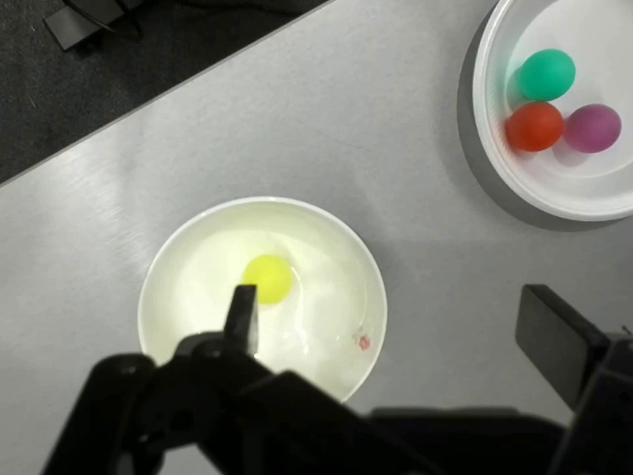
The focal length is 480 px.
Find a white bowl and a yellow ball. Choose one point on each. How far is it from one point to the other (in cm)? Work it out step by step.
White bowl: at (320, 328), depth ≈ 40.1 cm
Yellow ball: at (268, 272), depth ≈ 37.8 cm
Gap in the image plane ≈ 6.4 cm
Depth gap = 40.1 - 37.8 = 2.3 cm
Distance = √(gap in the image plane² + depth gap²) = √(6.4² + 2.3²) = 6.8 cm
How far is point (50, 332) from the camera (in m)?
0.407
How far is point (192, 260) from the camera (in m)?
0.380
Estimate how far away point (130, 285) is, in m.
0.405
